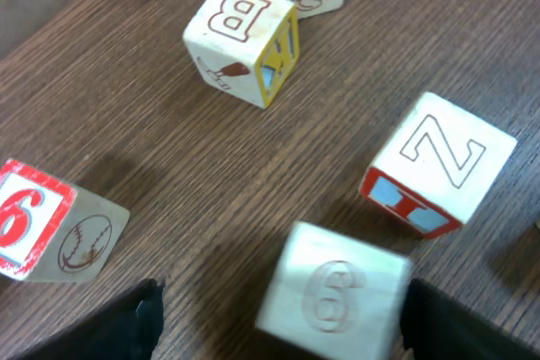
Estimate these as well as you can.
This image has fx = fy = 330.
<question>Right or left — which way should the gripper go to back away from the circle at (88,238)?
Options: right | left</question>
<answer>right</answer>
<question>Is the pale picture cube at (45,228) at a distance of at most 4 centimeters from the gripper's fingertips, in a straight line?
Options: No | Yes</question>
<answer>No</answer>
